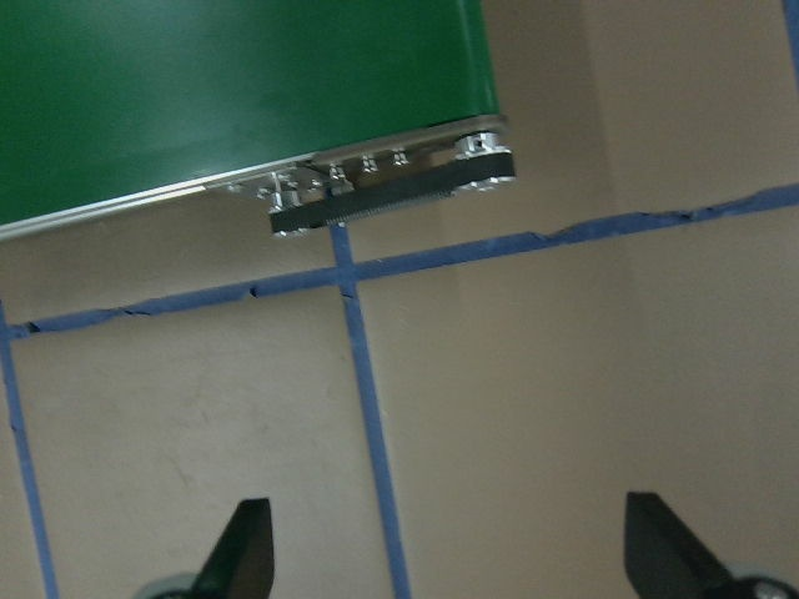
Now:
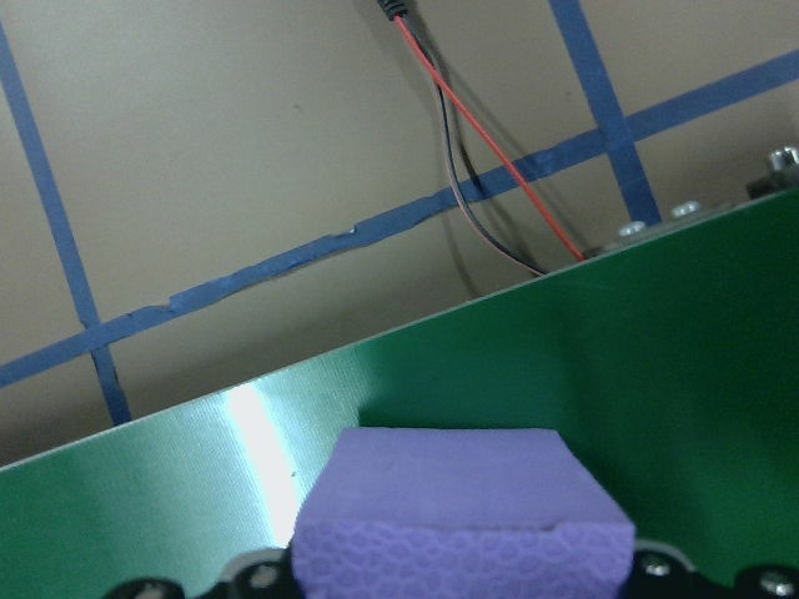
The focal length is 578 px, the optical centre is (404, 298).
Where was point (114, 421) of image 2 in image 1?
out of view
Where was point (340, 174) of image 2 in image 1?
out of view
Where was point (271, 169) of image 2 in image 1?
out of view
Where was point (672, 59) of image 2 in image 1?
out of view
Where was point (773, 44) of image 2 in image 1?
out of view
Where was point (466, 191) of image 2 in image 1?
out of view
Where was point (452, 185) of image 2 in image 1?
out of view
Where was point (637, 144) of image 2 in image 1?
out of view
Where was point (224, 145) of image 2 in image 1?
out of view
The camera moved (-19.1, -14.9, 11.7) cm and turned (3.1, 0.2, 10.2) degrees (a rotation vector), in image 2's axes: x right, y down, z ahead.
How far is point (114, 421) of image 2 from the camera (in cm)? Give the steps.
In image 1: out of view, so can't triangulate
Estimated depth ≈ 26.6 cm
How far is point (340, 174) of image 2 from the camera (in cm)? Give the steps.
In image 1: out of view, so can't triangulate
Estimated depth ≈ 24.1 cm
